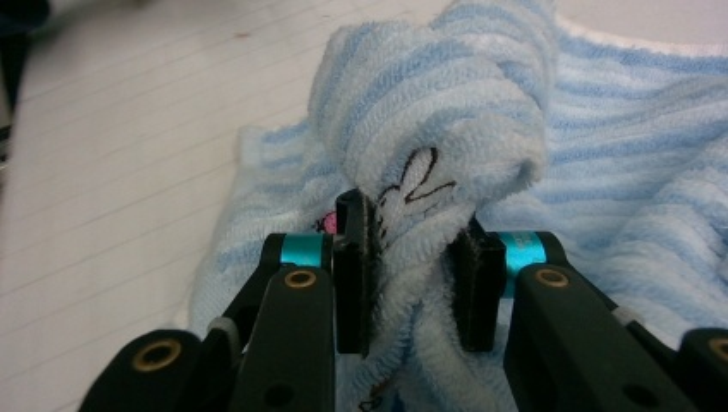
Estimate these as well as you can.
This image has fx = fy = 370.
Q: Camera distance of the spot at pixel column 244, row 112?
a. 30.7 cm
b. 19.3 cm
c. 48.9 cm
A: b
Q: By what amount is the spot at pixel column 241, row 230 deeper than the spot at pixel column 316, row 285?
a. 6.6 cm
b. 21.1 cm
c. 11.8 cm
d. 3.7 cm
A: a
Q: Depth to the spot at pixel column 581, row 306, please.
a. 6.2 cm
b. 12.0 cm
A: a
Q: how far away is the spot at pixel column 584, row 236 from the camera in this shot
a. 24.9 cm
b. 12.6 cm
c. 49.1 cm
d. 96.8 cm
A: b
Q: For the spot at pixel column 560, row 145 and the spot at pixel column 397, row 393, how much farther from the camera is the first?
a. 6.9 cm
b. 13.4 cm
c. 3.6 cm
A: a
